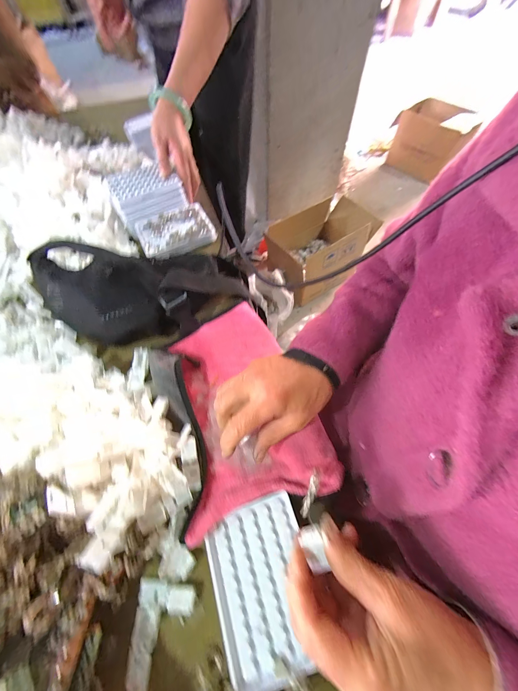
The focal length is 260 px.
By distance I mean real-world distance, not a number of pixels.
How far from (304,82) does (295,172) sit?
1.178 ft

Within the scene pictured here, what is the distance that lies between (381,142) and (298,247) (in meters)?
1.499

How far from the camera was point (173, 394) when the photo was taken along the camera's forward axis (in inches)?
12.42

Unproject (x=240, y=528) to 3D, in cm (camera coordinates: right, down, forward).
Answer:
(-1.9, 19.2, 26.9)

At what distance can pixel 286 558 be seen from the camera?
0.845ft

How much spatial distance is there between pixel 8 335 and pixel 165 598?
1.284 ft

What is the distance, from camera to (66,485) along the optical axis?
0.791ft

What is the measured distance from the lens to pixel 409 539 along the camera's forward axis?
25.1 cm

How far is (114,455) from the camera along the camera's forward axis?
27.2 cm

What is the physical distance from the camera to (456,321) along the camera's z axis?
0.636 ft

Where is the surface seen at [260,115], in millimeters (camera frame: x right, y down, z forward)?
(7, -1005, 1122)

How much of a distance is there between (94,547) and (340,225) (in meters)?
1.549

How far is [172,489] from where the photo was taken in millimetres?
270

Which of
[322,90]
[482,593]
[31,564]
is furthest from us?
[322,90]

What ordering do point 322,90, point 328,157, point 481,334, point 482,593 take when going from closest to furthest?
1. point 481,334
2. point 482,593
3. point 322,90
4. point 328,157

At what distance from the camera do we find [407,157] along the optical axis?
191.4cm

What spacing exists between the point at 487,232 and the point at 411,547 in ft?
0.932

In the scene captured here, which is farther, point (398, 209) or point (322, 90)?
point (398, 209)

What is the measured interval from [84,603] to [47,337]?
1.052ft

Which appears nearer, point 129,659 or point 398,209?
point 129,659

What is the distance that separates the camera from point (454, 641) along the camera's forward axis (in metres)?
0.161

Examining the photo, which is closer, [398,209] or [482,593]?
[482,593]

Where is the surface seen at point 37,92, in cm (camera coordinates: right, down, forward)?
(-72.6, -83.2, 84.3)
